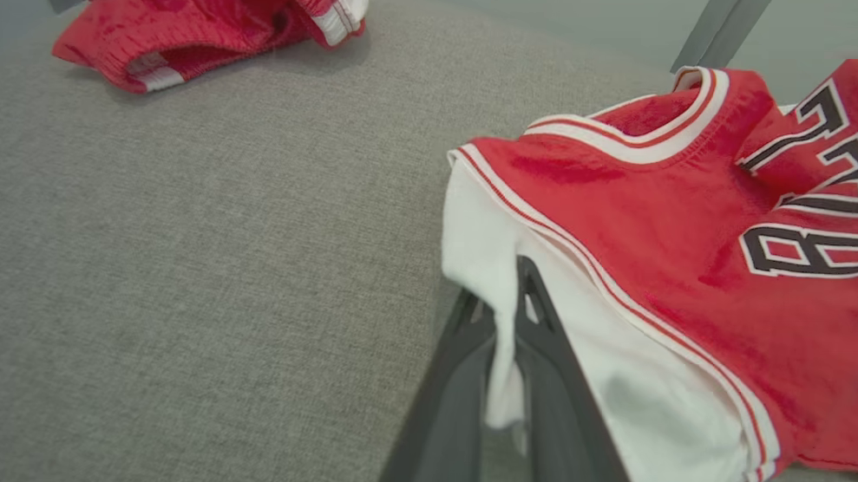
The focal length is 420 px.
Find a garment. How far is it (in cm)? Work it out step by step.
Pixel: (196, 7)
Edges: (75, 20), (363, 20)
Size in pixels = 363 − 75 = 288 px
Actual size ≈ 14.4 cm
Depth = focal length × actual size / size in pixels = 420 × 14.4 / 288 = 21.0 cm
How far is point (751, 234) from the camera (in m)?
0.19
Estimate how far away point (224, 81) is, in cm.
22.4
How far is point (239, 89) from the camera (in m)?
0.22
